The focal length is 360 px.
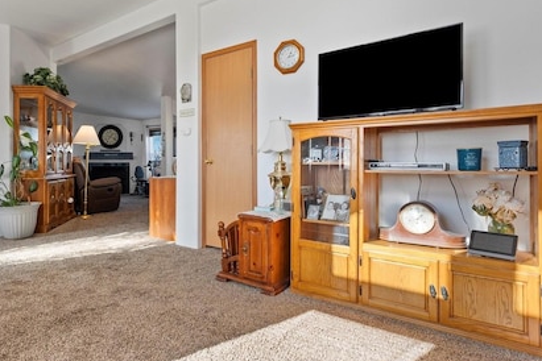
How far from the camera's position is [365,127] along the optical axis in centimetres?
234

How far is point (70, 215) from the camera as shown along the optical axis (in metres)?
5.48

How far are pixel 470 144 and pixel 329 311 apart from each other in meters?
1.33

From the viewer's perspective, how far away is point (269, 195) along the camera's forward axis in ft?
10.6

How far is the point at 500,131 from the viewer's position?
2311 mm

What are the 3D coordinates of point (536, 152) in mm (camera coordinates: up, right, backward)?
(155, 1329, -2056)

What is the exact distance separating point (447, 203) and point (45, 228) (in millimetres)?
4520

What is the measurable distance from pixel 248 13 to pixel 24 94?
125 inches

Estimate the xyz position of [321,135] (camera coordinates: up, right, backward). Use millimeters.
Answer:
(310, 317, -2481)

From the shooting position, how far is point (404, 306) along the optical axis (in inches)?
88.6

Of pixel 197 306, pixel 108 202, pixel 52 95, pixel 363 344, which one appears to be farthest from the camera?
pixel 108 202

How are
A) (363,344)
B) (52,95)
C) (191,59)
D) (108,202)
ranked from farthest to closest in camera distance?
(108,202), (52,95), (191,59), (363,344)

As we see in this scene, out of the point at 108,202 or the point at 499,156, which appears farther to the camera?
the point at 108,202

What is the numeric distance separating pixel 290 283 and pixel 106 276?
1.43 metres

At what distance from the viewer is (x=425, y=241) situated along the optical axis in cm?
229

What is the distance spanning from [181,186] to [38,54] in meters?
3.26

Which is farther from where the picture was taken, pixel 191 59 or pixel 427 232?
pixel 191 59

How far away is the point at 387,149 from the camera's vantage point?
264cm

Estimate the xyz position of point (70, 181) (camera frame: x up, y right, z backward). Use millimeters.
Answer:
(-11, -3177, -5395)

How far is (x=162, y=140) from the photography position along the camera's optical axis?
26.1ft

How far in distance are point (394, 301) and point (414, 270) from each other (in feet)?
0.72

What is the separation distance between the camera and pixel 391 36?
8.67 feet

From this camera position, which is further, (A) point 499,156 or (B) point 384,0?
(B) point 384,0
